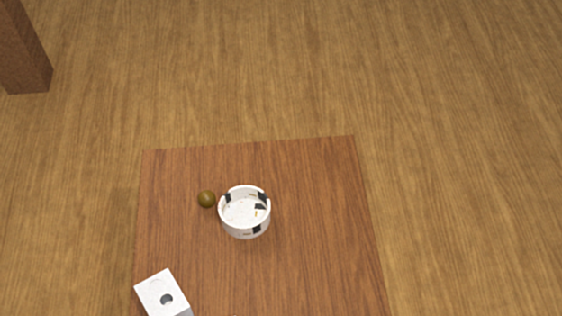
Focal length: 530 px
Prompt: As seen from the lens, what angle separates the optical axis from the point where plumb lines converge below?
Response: 40 degrees

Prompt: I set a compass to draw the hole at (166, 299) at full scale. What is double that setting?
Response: 2.5 cm

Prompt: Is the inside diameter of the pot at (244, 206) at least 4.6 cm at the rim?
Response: yes

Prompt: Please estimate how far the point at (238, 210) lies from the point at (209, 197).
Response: 6.8 cm

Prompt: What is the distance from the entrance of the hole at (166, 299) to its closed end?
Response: 3.4 cm

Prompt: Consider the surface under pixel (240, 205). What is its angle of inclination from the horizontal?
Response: 1 degree

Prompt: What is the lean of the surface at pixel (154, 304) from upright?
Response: 89 degrees

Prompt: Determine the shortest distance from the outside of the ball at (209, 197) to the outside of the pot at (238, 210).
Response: 1.9 cm

